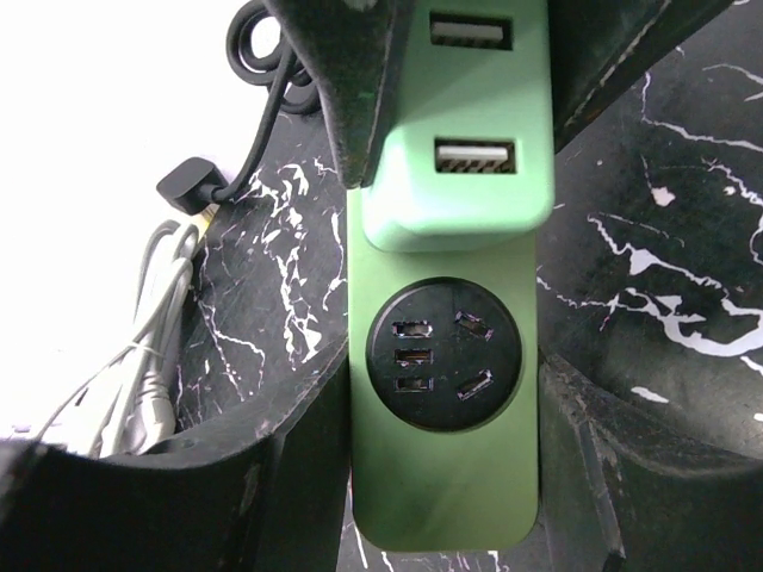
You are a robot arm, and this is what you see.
> Against the plug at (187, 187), is the green socket strip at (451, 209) positioned right or left in this shot?
right
> Does the plug span less than 8.4 centimeters in width?
Yes.
> For the plug to reach the green socket strip, which depth direction relative to the camera is needed: farther or closer?
closer
